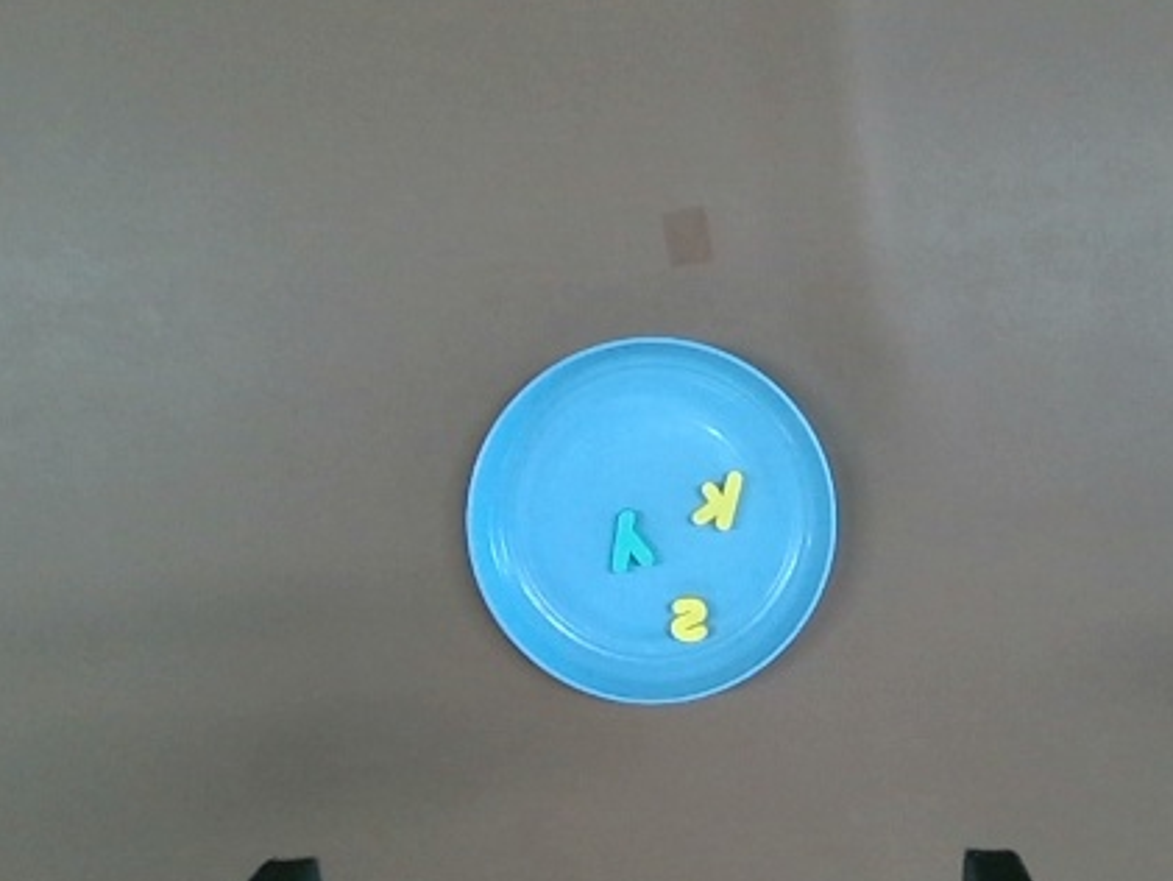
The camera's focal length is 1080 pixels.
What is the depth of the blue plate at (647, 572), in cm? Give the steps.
Actual size ~ 19.8 cm
Edge pixels: (466, 519), (834, 519)
Apparent size = 834 - 466 = 368 px
Depth = focal length * actual size / apparent size = 1080 * 19.8 / 368 = 58.1 cm
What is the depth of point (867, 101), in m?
0.59
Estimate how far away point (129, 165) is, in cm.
58.1
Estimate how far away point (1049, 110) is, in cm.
59.4
